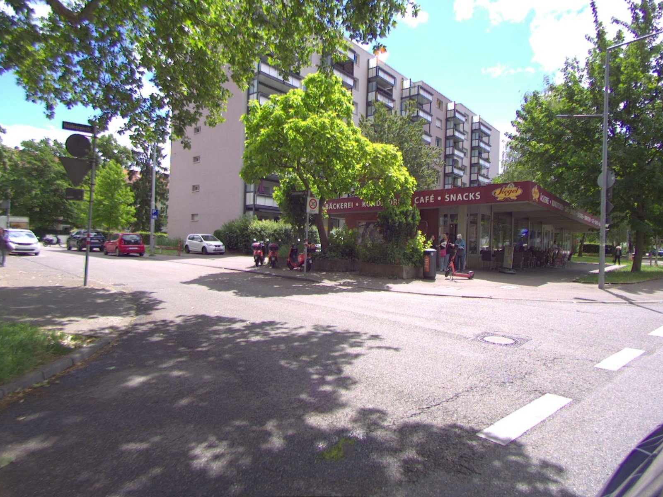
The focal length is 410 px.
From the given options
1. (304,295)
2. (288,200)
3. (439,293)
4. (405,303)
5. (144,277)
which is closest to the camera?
(405,303)

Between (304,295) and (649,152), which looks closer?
(304,295)

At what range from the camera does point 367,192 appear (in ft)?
65.1

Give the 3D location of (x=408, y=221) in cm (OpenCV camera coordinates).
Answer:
(288, -96, 1548)

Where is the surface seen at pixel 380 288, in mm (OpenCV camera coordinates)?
(1506, 1197, 12946)

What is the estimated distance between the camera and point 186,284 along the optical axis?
1231 cm

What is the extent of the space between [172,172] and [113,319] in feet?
125

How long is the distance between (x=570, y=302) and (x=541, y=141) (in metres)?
13.4

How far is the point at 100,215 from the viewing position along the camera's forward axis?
40863 mm

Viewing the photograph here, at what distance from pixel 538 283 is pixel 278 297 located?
939 cm

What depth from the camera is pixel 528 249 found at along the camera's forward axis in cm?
2491

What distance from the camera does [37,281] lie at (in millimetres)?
11054

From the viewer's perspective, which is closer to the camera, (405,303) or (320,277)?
(405,303)

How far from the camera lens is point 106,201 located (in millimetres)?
41215

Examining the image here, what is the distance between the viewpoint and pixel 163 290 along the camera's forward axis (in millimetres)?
10812

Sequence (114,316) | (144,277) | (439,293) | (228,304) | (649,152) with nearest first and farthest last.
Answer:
(114,316) → (228,304) → (439,293) → (144,277) → (649,152)

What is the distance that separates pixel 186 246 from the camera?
3111 centimetres

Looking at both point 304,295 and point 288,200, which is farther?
point 288,200

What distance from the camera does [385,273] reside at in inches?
607

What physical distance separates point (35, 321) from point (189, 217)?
114 ft

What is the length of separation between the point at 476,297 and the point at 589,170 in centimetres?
1297

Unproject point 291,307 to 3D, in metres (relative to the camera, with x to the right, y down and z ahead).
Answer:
(-0.89, 1.24, 9.01)

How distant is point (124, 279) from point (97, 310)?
559 cm
